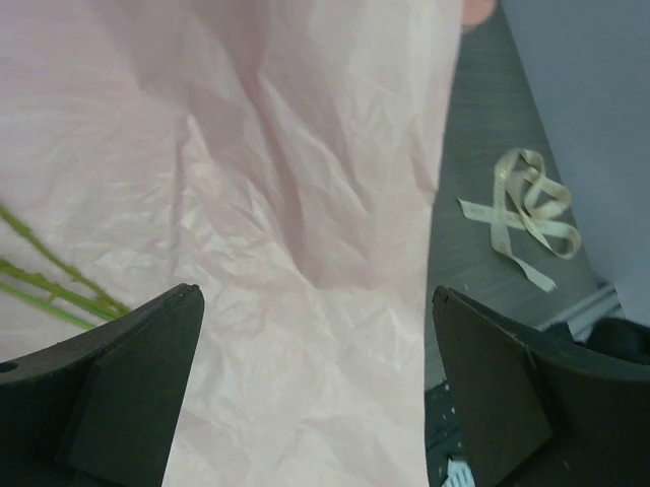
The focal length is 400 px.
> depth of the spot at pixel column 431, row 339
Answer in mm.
approx. 500 mm
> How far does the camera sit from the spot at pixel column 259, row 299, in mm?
approx. 391 mm
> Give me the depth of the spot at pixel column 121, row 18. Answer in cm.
approx. 36.3 cm
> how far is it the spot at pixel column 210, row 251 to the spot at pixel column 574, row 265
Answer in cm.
approx. 65.7 cm
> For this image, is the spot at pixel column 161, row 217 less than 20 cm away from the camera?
no
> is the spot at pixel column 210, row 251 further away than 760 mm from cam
no
